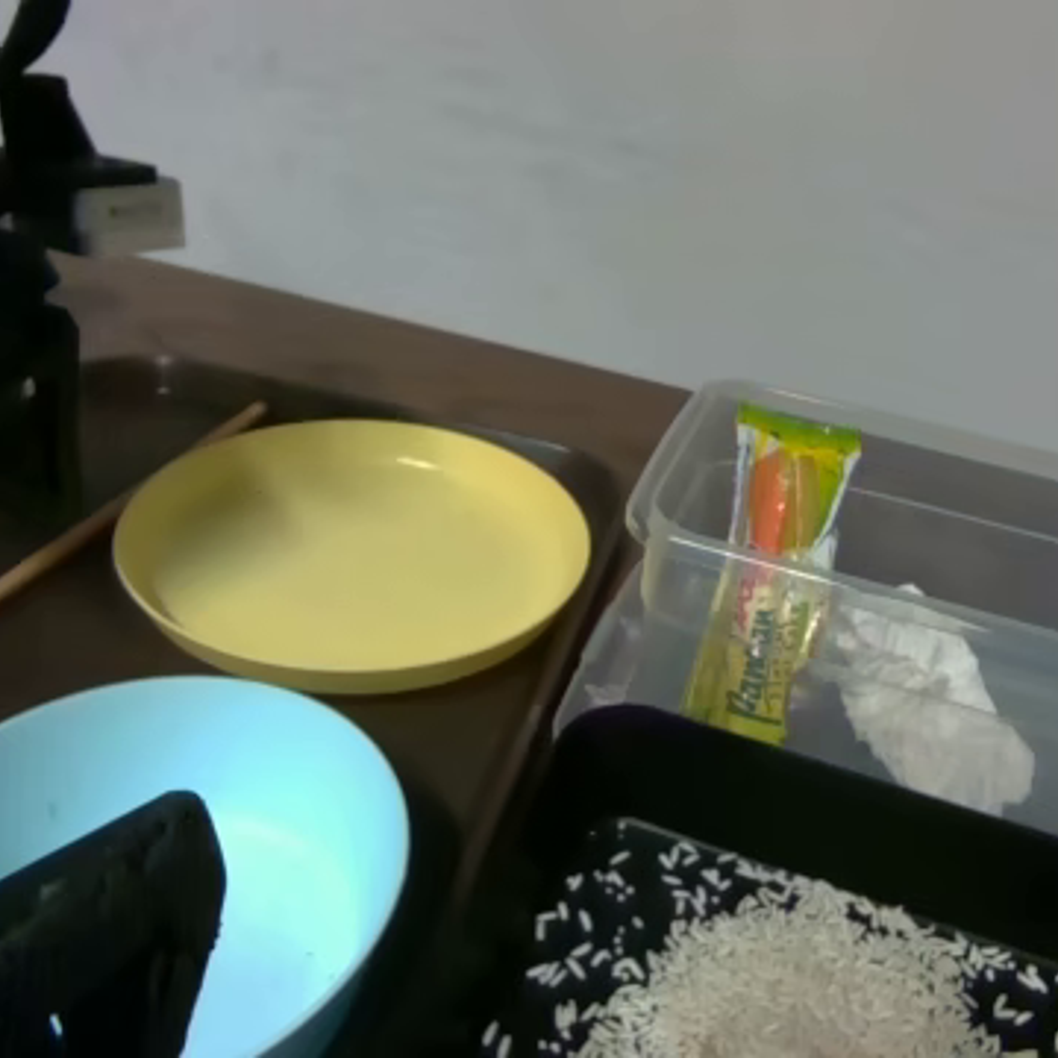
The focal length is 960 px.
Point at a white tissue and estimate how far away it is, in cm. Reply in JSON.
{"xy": [936, 733], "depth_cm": 32.8}
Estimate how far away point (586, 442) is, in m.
0.534
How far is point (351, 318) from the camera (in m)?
0.630
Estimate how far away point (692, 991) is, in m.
0.257
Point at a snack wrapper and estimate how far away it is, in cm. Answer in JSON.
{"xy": [800, 454], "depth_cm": 35.0}
